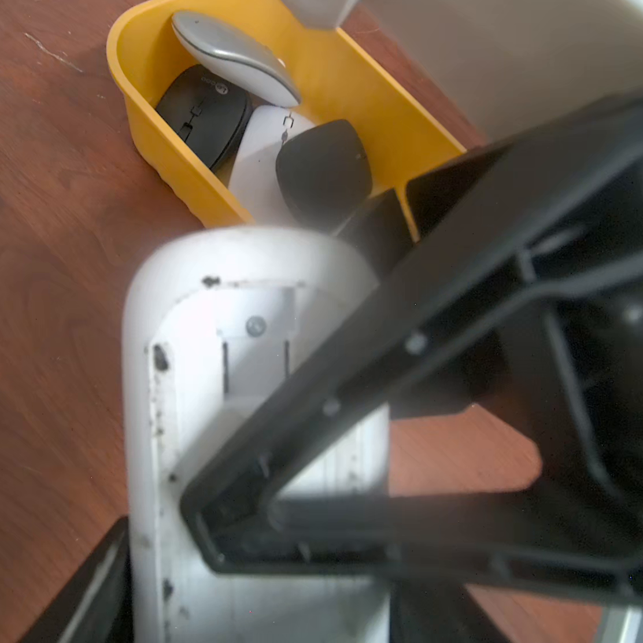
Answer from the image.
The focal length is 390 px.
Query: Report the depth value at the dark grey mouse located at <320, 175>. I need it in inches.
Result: 11.1in
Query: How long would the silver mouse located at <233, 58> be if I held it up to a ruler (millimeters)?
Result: 101mm
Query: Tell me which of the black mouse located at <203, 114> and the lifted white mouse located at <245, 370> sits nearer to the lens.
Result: the lifted white mouse
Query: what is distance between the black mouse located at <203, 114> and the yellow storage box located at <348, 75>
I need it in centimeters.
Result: 12.7cm
